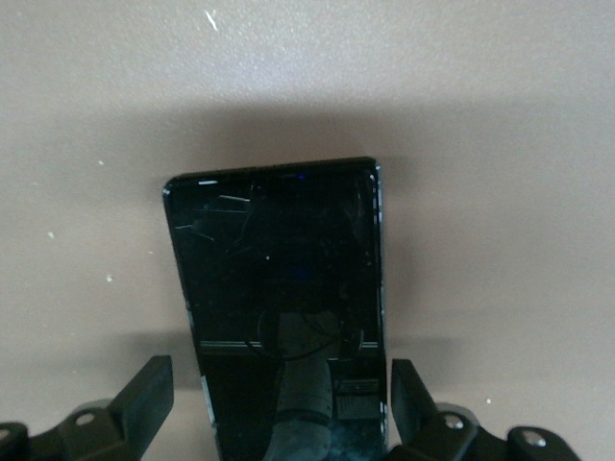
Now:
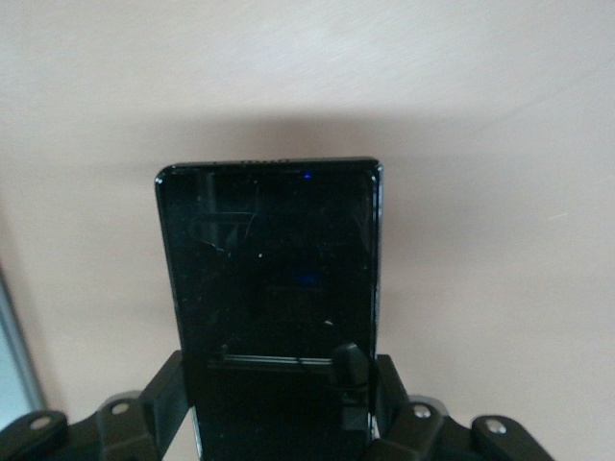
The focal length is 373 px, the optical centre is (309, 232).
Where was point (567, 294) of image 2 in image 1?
[26, 358]
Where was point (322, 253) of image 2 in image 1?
moved
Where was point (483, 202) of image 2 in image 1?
out of view
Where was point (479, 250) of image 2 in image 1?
out of view
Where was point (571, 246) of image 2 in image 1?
out of view
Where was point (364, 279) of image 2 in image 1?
moved
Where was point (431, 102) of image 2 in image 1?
out of view
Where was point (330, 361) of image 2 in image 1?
moved
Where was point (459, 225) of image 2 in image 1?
out of view
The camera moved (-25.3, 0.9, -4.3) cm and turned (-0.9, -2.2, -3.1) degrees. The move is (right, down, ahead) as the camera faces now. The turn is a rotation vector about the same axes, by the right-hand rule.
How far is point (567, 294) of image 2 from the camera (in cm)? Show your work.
In image 1: (26, 358)
Lens distortion: small
With the camera's turn undone = (26, 358) rotated by (0.9, 2.2, 3.1) degrees = (43, 334)
Disparity in x = 43 - 567 = -524 px
Pixels from centre = 43 - 309 = -266 px
Depth = (focal length * move right - pixels from centre * move ahead) / disparity = (373 * (-25.3) - (-266) * (-4.3)) / (-524) = (-9436.9 - 1143.8) / (-524) = -10580.7 / (-524) = 20.2 cm
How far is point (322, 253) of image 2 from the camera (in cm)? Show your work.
In image 1: it moved, so can't triangulate
Depth ~ 11.7 cm
